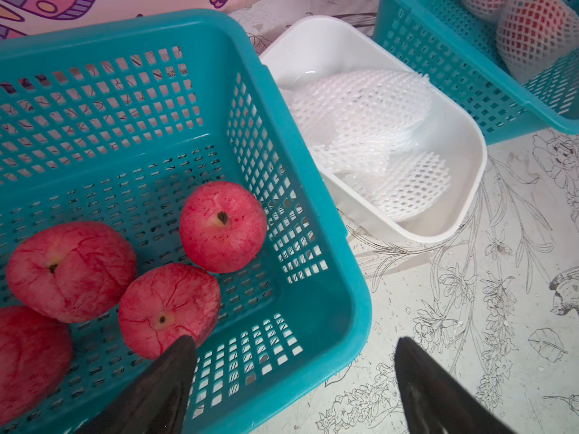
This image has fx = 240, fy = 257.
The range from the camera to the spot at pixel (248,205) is 0.192m.
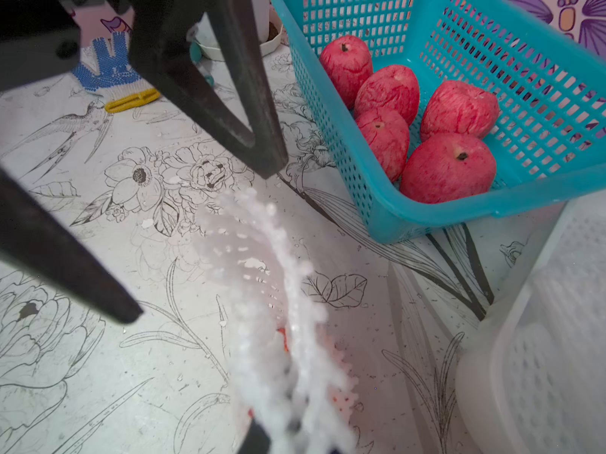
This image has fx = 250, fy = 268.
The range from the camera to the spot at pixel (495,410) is 0.144m.
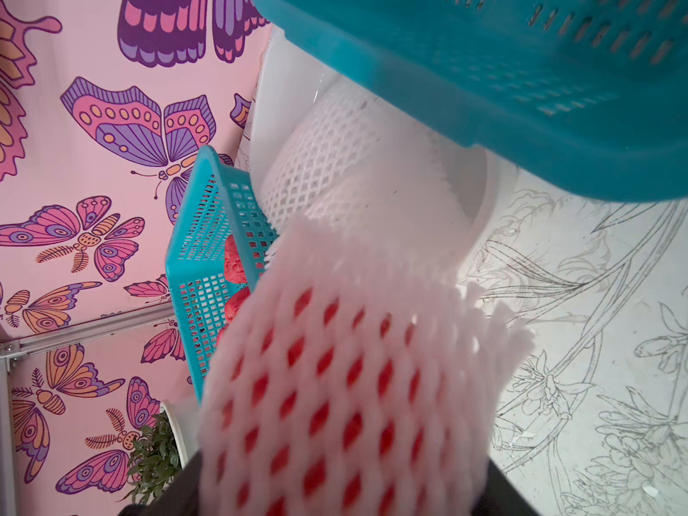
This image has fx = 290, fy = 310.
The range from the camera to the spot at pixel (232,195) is 0.287m.
